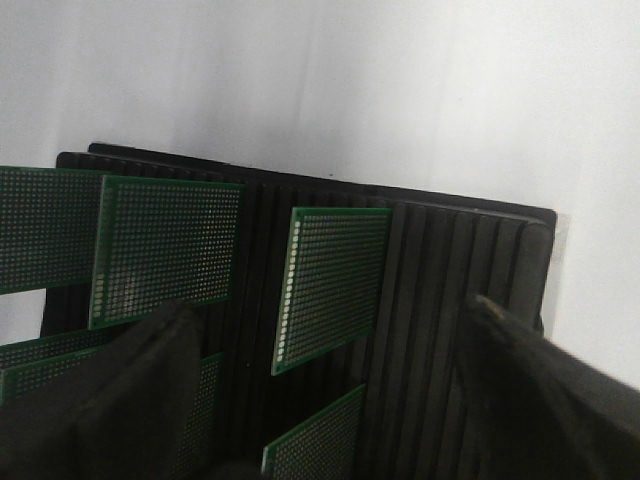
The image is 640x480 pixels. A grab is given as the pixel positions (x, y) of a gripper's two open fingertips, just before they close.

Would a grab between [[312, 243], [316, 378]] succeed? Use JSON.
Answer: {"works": false, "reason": "finger_hits_object"}

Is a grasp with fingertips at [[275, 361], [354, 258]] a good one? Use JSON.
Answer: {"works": false, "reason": "slips"}

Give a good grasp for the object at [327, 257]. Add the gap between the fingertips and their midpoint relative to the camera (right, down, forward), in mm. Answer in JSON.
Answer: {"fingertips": [[296, 375], [349, 186]], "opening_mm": 79, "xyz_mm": [1, 26, 195]}

